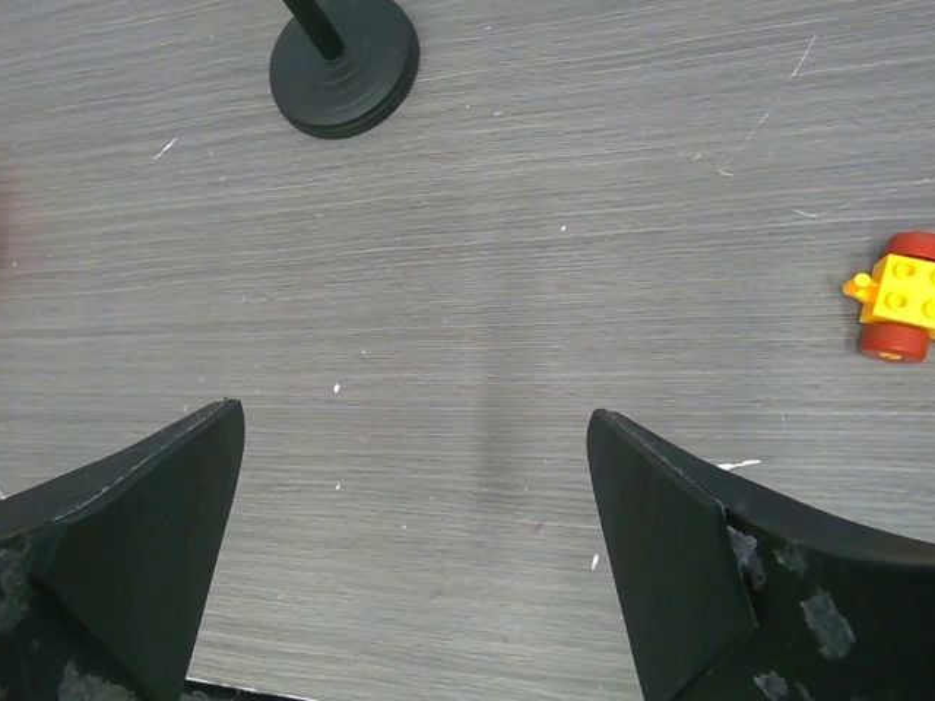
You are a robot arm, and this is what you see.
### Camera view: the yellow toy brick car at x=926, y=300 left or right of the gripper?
right

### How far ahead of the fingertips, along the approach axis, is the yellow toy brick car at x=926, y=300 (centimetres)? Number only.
12.9

